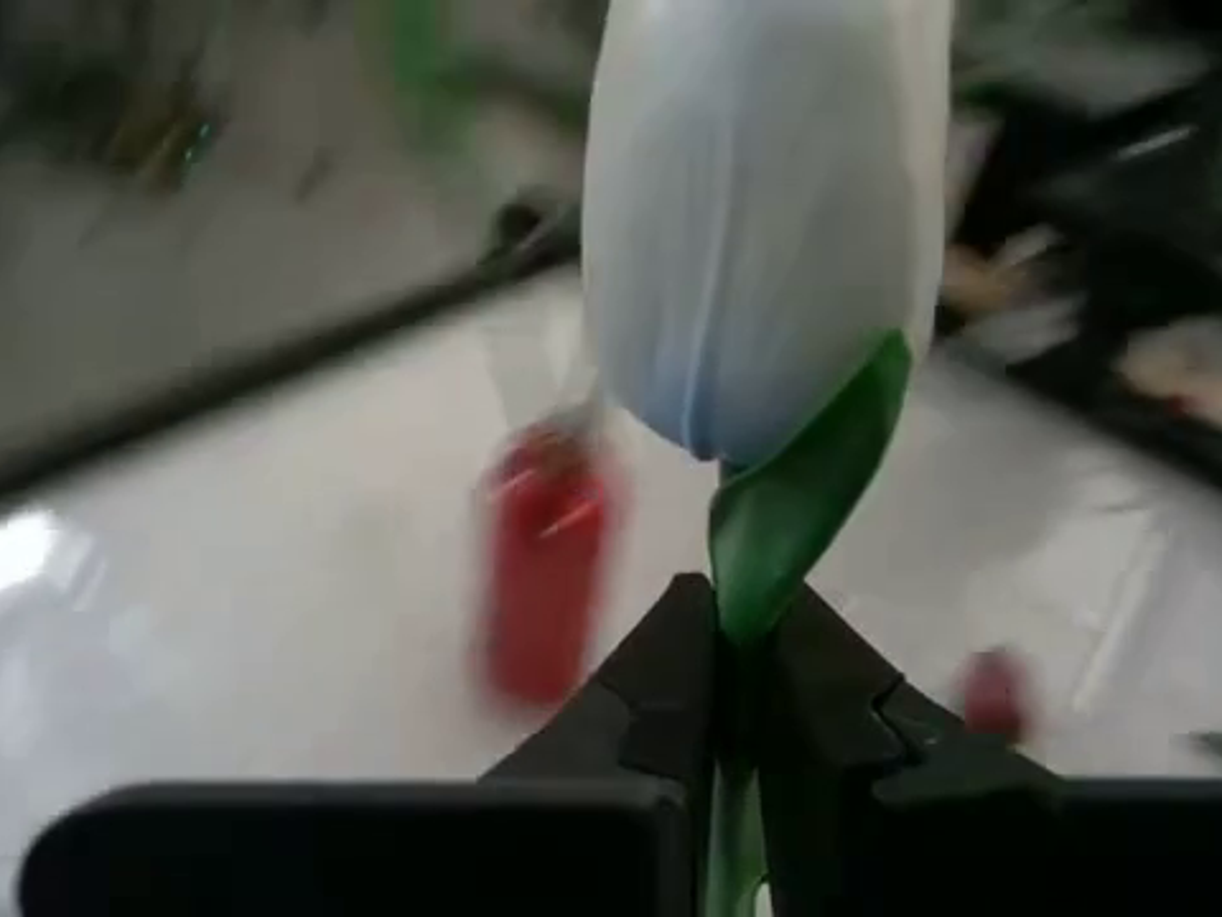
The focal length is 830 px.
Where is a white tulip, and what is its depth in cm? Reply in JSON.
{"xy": [772, 100], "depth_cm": 8.4}
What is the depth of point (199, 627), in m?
0.377
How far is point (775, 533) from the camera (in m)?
0.095
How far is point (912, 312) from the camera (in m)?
0.090
